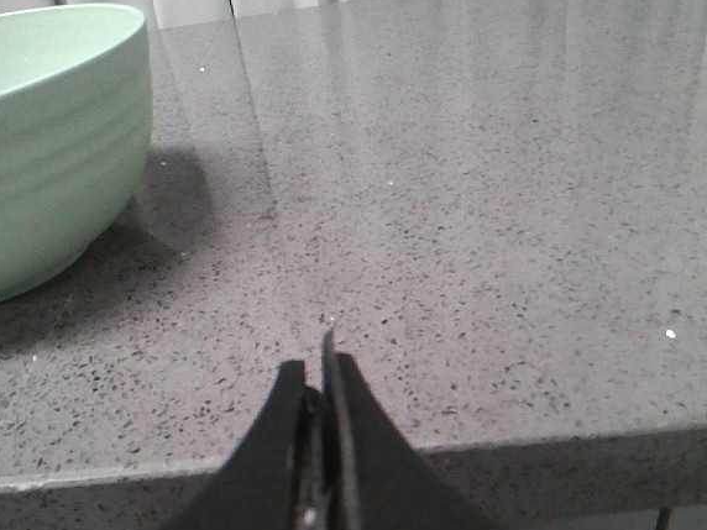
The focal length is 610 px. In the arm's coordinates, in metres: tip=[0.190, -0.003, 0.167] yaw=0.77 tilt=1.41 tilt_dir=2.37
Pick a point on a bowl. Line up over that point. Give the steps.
Bowl: at (22, 140)
Where the gripper would land: below the image
Error right in the image ≈ -0.096 m
Error up in the image ≈ 0.110 m
Image right, in the arm's axes = (cos(yaw), sin(yaw)) = (cos(0.77), sin(0.77)) = (0.718, 0.696)
Image up, in the arm's axes = (-sin(yaw), cos(yaw)) = (-0.696, 0.718)
Move = error right × image right + error up × image up = -0.096 × (0.718, 0.696) + 0.110 × (-0.696, 0.718) = (-0.145, 0.012) m
Target = tip + move = (0.190, -0.003) + (-0.145, 0.012) = (0.045, 0.009) m
Length of the move = √((-0.145)² + 0.012²) = 0.145 m
Already lined up (within 0.02 m)? 0.145 ≥ 0.02, so no
